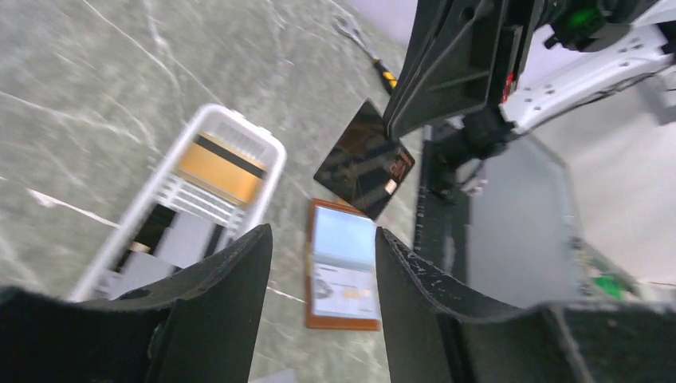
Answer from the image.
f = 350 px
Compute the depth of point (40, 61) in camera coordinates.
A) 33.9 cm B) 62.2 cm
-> A)
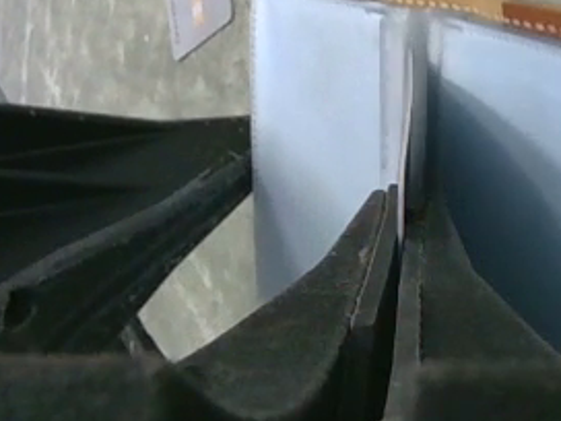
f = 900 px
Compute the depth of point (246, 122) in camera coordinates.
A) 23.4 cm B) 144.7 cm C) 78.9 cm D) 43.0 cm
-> A)
